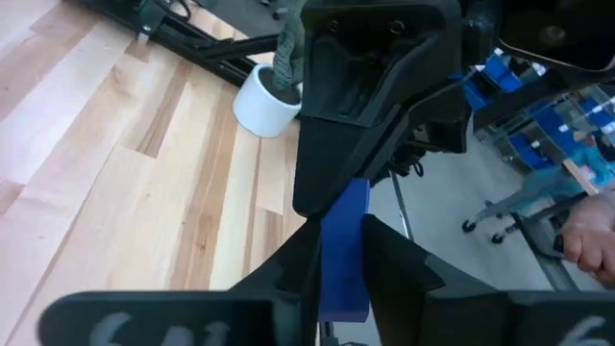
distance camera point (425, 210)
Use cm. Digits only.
267.9
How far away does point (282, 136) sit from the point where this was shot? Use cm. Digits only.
55.0
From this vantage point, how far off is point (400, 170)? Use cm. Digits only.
73.3
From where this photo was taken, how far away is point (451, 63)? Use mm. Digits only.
118
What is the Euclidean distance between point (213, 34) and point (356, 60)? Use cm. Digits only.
55.8
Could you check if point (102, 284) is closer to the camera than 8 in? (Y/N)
N
